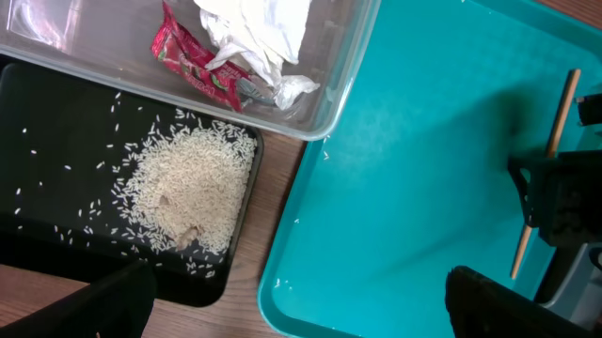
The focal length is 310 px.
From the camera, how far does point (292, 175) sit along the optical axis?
0.322m

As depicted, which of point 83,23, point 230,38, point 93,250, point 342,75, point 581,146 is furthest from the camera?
point 581,146

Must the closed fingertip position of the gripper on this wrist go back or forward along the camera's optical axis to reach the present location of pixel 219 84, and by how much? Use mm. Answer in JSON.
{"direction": "forward", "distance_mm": 146}

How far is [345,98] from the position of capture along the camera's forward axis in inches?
8.41

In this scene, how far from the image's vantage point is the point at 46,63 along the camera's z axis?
0.815 feet

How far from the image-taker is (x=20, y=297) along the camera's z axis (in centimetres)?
31.9

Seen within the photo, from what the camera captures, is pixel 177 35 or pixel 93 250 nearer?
pixel 177 35

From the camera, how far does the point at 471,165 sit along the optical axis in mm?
334

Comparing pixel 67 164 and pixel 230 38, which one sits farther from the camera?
pixel 67 164

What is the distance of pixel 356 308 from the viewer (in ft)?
1.138

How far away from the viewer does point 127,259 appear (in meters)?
0.320

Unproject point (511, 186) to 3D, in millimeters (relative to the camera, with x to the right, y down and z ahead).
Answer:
(234, 18, 340)

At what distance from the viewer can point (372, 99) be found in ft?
1.039

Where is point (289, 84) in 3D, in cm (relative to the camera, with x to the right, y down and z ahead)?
(-1.3, -7.8, 27.5)

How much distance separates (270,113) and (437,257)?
0.246 metres

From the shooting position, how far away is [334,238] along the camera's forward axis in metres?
0.334

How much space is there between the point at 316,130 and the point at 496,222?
26.0 centimetres

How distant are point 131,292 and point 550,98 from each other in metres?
0.419

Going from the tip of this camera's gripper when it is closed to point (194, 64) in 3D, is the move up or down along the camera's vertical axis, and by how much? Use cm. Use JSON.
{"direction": "up", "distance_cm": 11.8}

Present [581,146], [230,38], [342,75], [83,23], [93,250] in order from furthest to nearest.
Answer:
[581,146] > [93,250] > [83,23] > [230,38] > [342,75]

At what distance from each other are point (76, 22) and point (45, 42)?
0.110 feet

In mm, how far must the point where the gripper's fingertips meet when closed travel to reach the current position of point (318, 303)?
274

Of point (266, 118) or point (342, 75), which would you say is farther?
point (266, 118)

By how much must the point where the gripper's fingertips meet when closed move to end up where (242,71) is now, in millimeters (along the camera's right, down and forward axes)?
(-48, -113, 151)

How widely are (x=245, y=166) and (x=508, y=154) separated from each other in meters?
0.287

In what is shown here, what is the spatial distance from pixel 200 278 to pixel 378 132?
24.6cm

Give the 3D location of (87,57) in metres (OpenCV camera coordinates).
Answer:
(-0.206, -0.107, 0.287)
